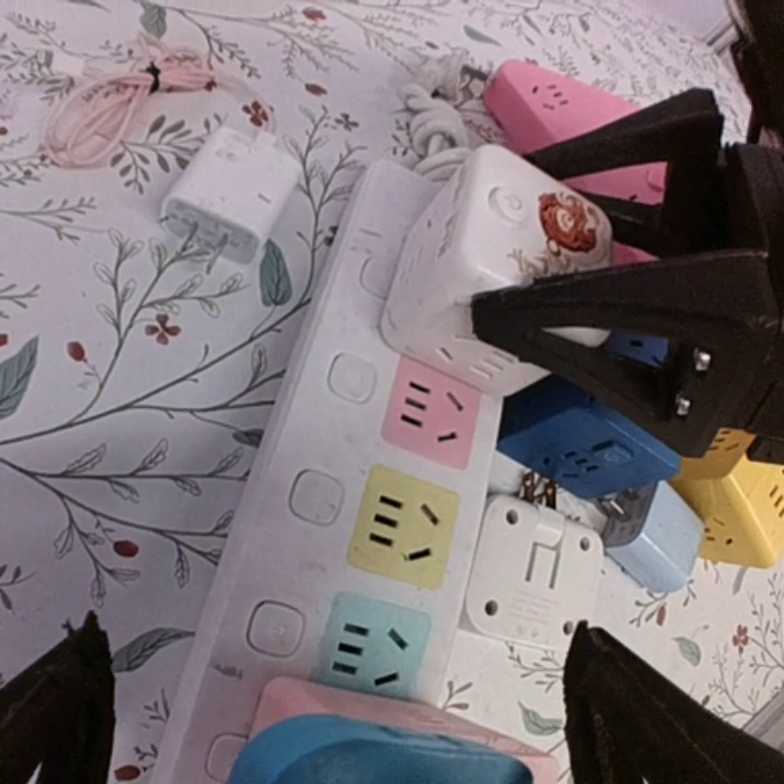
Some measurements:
To increase the gap between the yellow cube adapter and the round power button seen at 507,208 by moving only the yellow cube adapter, do I sweep it left or right in the image?
right

Switching this landscape shot to portrait by rotating it 90 degrees to the right, is the royal-blue adapter block seen at 590,443 below or above the yellow cube adapter?
above

